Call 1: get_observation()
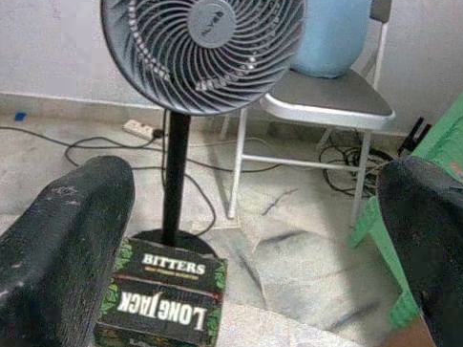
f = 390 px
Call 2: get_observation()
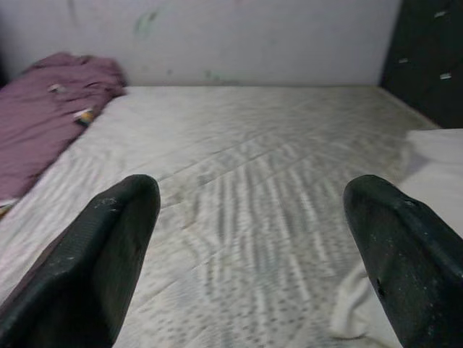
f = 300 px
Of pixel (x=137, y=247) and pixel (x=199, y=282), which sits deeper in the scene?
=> pixel (x=199, y=282)
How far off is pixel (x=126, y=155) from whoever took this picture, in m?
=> 0.854
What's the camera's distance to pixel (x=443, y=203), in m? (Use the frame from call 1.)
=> 0.074
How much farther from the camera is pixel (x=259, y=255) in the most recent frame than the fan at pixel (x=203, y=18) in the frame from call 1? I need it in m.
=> 0.080
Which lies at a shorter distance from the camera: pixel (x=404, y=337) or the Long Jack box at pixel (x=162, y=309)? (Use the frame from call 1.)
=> Long Jack box at pixel (x=162, y=309)
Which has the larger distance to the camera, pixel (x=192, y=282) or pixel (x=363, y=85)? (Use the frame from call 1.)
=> pixel (x=363, y=85)
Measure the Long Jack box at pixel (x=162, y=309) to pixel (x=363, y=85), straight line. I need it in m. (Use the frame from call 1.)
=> 0.810
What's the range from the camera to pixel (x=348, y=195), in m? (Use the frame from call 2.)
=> 0.099
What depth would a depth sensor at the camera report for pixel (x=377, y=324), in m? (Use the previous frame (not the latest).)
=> 0.981
